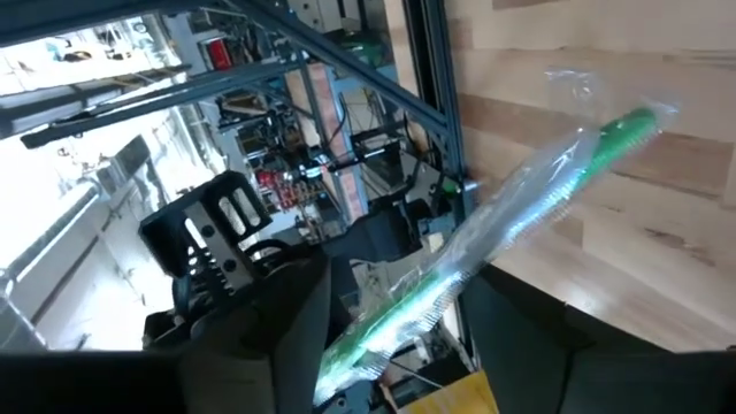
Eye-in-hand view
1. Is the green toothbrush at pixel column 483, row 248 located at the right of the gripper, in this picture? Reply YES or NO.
YES.
